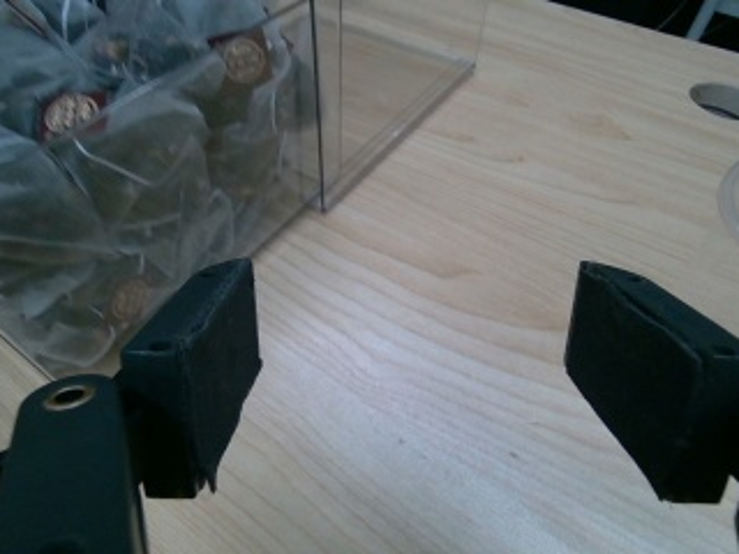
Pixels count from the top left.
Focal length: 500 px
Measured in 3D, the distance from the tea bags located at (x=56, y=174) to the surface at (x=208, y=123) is 5 cm.
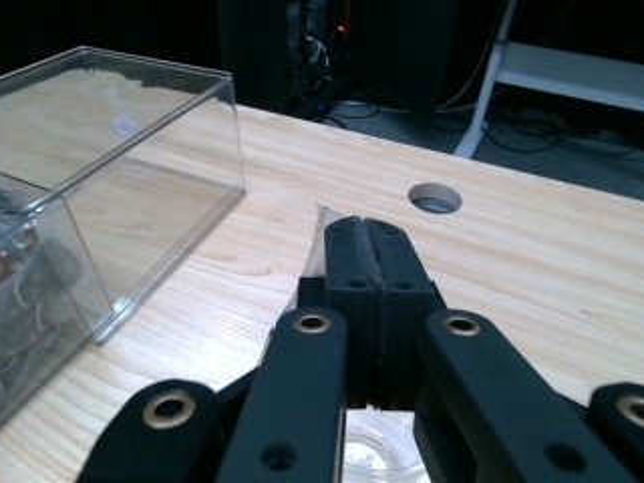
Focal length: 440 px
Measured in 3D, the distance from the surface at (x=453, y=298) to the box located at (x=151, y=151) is 23 cm.
